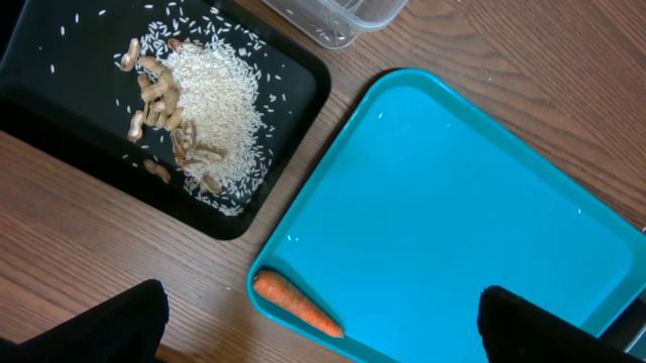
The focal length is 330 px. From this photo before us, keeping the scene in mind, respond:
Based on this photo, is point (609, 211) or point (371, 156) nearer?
point (371, 156)

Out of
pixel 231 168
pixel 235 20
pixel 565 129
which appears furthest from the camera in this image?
pixel 565 129

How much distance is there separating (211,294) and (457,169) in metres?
0.30

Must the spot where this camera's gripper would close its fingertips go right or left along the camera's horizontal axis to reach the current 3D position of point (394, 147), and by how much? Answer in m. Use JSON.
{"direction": "right", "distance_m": 0.072}

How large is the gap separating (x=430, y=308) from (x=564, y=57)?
0.30 meters

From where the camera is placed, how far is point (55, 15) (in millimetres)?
280

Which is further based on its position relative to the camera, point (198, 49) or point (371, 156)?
point (371, 156)

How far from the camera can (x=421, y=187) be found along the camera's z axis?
1.136 ft

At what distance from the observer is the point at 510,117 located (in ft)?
1.11

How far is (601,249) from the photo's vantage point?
1.262 ft

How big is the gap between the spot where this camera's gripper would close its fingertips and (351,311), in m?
0.31

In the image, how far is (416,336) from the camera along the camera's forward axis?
395mm

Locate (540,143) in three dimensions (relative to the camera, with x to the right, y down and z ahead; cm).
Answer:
(23.1, -4.2, 34.8)

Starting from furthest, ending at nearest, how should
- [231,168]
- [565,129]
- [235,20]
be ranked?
[565,129] > [231,168] > [235,20]

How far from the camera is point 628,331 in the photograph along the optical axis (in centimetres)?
39.1

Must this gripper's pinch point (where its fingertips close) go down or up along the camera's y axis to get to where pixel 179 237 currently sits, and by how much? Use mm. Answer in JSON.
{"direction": "down", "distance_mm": 24}

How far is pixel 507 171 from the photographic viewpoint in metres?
0.35

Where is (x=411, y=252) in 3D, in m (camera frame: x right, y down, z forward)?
(0.097, 0.078, 0.365)

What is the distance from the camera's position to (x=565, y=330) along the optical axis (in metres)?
0.07

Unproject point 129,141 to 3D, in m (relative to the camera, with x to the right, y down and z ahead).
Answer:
(-0.185, -0.039, 0.310)

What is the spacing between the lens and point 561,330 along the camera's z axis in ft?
0.22

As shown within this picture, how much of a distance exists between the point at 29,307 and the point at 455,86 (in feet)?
1.64

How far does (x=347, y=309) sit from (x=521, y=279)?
0.21 meters

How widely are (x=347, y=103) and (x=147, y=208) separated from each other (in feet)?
0.74

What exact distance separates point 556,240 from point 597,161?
0.320ft

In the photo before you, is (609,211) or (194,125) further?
(609,211)

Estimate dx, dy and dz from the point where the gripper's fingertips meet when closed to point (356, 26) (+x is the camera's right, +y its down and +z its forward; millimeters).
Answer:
(22, -132, 111)
